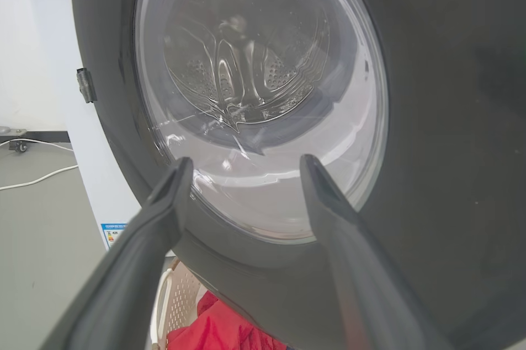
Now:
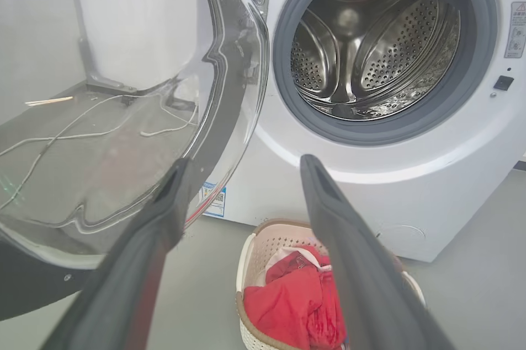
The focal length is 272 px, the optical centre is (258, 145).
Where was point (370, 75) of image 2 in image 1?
[271, 76]
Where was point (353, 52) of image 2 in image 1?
[250, 56]
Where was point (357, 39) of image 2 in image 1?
[251, 43]
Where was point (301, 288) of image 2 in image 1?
[231, 314]
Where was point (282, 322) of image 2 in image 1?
out of view
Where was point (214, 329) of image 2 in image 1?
out of view
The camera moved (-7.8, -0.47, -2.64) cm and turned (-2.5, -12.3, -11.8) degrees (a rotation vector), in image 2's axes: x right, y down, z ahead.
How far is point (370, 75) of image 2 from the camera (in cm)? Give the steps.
Same point in image 1: (271, 76)
Lens distortion: small
With the camera's turn undone = (271, 76) rotated by (2.5, 12.3, 11.8) degrees = (347, 71)
Shift in x = 347 - 370 = -23 px
Pixels from centre = 347 - 258 = 89 px
Depth = (focal length × move right - pixels from centre × move ahead) / shift = (272 × (-7.8) - 89 × (-2.64)) / (-23) = (-2121.6 - (-234.96)) / (-23) = -1886.64 / (-23) = 82.0 cm
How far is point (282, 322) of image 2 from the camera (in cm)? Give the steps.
Same point in image 1: out of view, so can't triangulate
Depth ≈ 43.5 cm
